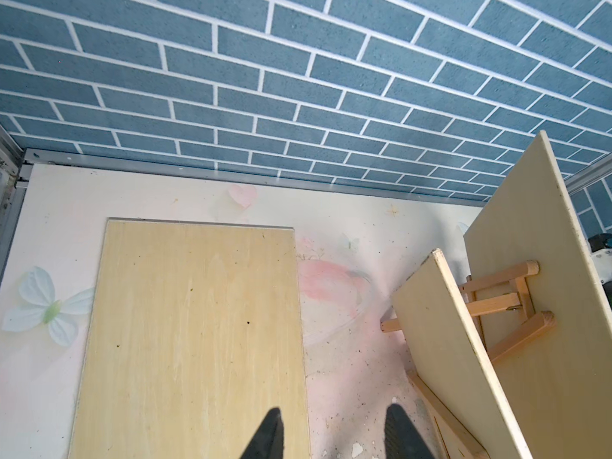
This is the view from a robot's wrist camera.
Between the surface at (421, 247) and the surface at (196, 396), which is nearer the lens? The surface at (196, 396).
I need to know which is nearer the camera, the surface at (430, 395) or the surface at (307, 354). The surface at (430, 395).
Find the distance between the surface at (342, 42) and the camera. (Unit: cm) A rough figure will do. 39 centimetres.
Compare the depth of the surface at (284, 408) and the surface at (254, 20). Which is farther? The surface at (284, 408).
